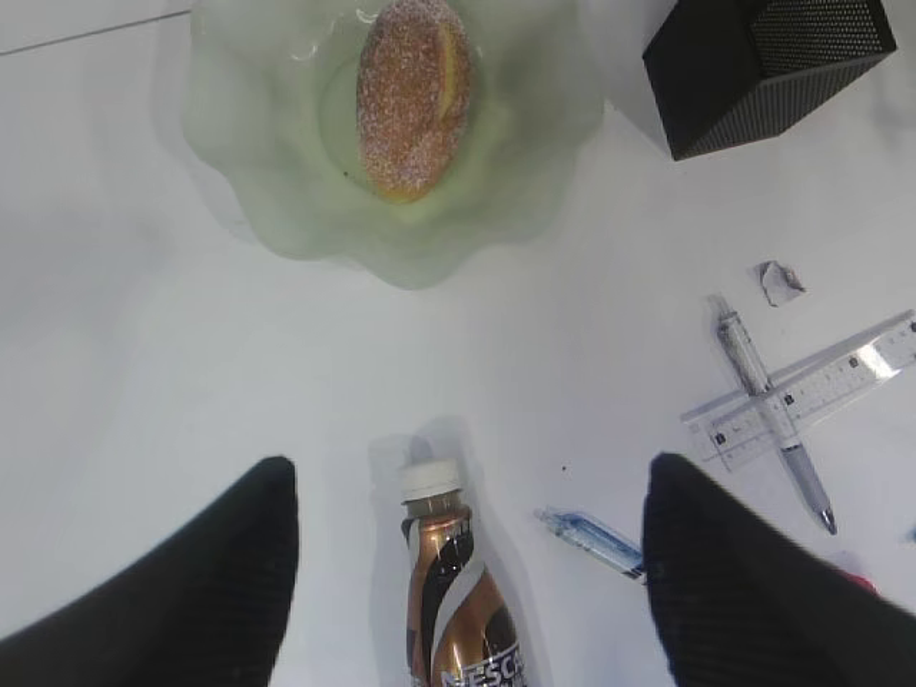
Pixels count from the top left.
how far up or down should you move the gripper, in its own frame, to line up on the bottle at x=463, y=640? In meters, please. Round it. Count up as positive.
-0.19
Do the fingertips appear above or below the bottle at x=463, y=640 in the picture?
above
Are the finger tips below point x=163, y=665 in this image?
no
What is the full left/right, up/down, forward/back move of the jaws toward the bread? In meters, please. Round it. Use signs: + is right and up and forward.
-0.03, +0.07, +0.28
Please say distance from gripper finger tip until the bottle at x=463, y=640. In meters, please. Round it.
0.25
